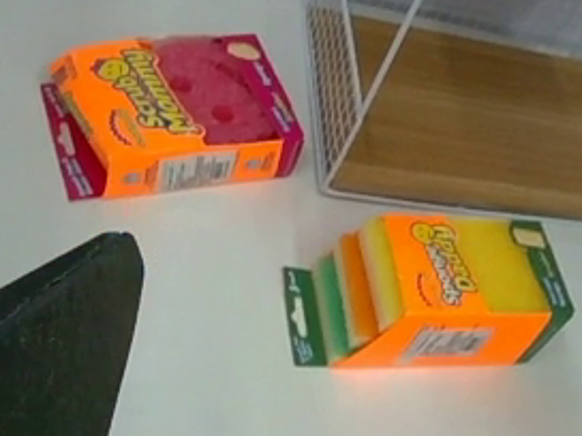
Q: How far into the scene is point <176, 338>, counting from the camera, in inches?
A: The camera is 19.5 in from point <176, 338>.
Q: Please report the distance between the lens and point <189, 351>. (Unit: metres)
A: Somewhere near 0.493 m.
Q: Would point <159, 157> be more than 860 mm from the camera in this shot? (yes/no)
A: No
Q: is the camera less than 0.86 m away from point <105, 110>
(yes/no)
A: Yes
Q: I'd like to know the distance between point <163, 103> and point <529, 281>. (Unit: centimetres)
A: The distance is about 25.7 cm.
